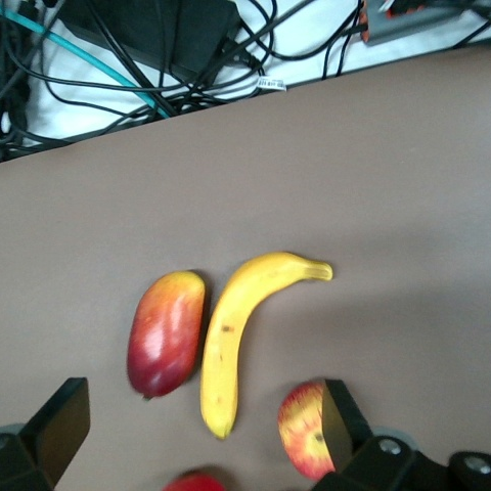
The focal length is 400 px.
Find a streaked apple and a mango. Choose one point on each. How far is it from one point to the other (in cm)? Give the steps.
Streaked apple: pixel (308, 431), depth ≈ 31.9 cm
Mango: pixel (167, 331), depth ≈ 35.0 cm
Gap across the image ≈ 14.0 cm
Depth gap = 35.0 - 31.9 = 3.1 cm
Straight-line distance = √(gap across the image² + depth gap²) = √(14.0² + 3.1²) = 14.3 cm
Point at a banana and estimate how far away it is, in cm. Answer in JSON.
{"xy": [237, 339], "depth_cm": 35.9}
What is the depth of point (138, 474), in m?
0.396
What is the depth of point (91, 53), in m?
0.440
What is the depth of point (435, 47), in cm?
39.4
